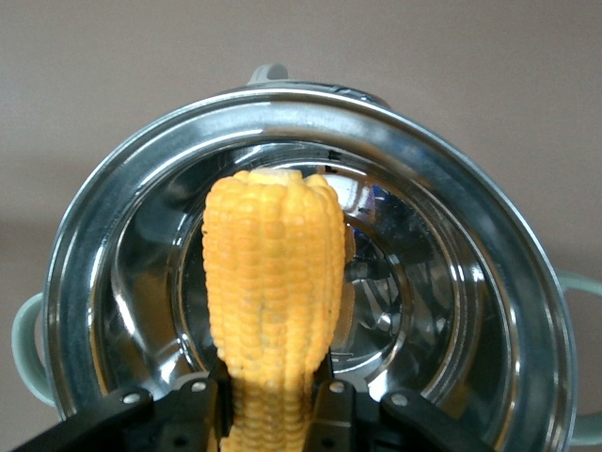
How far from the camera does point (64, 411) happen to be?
0.169m

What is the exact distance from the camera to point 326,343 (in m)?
0.124

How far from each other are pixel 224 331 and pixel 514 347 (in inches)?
4.65

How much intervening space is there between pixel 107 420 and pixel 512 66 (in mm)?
290

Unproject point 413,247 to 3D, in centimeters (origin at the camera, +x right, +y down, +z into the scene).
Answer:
(5.7, 1.0, 19.0)

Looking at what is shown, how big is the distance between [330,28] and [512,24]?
0.122 m

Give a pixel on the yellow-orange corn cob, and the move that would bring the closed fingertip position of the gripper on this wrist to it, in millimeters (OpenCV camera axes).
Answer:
[274,311], offset (2, -34, -52)

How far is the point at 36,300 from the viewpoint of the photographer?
0.198 m

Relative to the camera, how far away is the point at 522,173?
0.249 metres

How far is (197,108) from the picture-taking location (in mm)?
142

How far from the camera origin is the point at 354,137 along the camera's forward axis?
14.2cm

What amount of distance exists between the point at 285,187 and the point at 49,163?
31.5 centimetres

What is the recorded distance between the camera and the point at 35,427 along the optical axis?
1.190 ft

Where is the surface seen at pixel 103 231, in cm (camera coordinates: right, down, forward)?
(-9.0, 0.2, 16.4)

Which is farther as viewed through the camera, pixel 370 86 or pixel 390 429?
pixel 370 86

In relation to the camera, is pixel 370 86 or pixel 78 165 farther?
pixel 78 165

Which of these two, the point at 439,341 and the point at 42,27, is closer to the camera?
the point at 439,341

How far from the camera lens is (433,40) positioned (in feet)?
0.822
